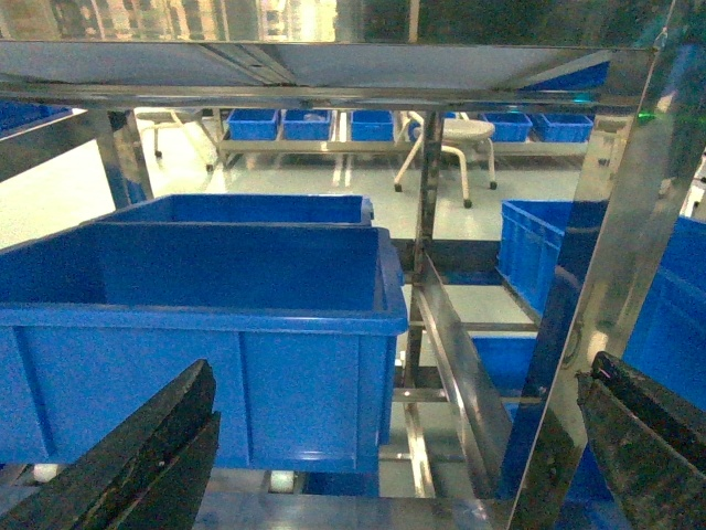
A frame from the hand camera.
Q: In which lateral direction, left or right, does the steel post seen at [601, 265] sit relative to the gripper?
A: Right
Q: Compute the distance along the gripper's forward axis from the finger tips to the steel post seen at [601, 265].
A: 5.4 inches
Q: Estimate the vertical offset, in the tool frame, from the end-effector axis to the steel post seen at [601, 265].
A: Down 1.9 inches
